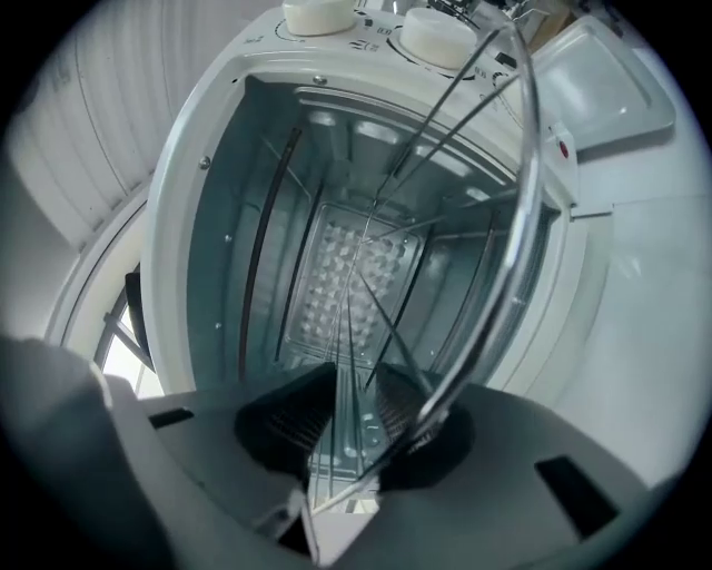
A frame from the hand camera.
> How much further away from here is the point at [394, 295] than the point at [223, 197]?
Approximately 238 millimetres.
> Estimate the camera's range to the point at [381, 228].
Approximately 332 millimetres.
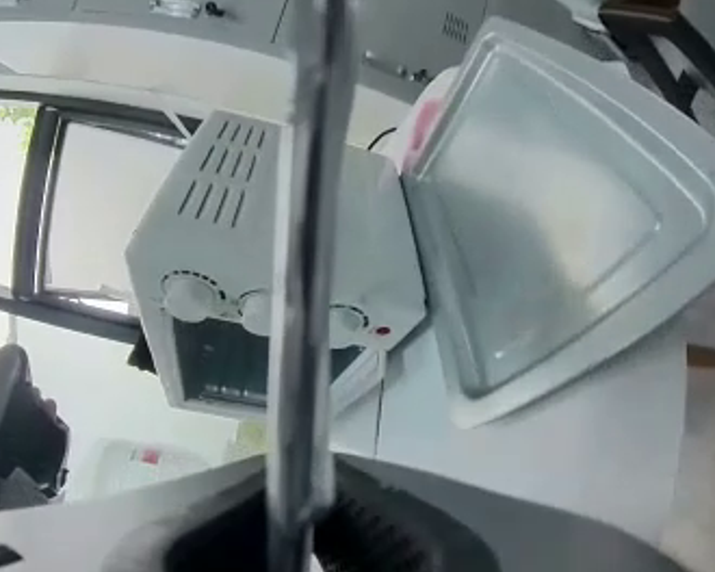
> Estimate the camera's range to the worktop @ [540, 438].
Approximately 182 millimetres.
